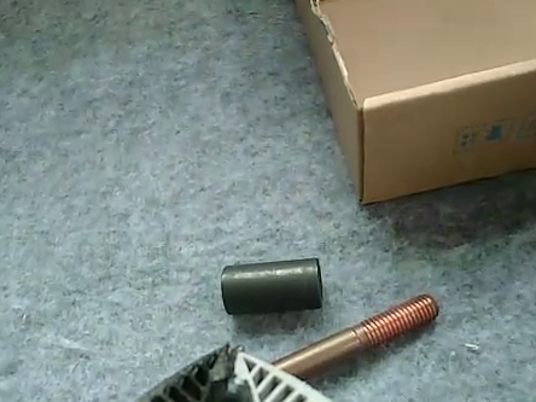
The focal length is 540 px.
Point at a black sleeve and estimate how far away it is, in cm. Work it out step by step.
Position in the image: (272, 287)
Edge pixels: (221, 292), (321, 283)
Apparent size = √((321 − 221)² + (292 − 283)²) = 100 px
Actual size ≈ 3.5 cm
Distance from the camera = focal length × actual size ÷ apparent size = 540 × 3.5 ÷ 100 = 18.9 cm
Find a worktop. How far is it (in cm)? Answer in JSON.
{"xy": [58, 169], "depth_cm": 25.3}
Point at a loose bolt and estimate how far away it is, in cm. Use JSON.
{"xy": [360, 336], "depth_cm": 18.0}
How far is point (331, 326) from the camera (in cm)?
19.2
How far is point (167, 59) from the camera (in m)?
0.276
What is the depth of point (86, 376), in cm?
19.9
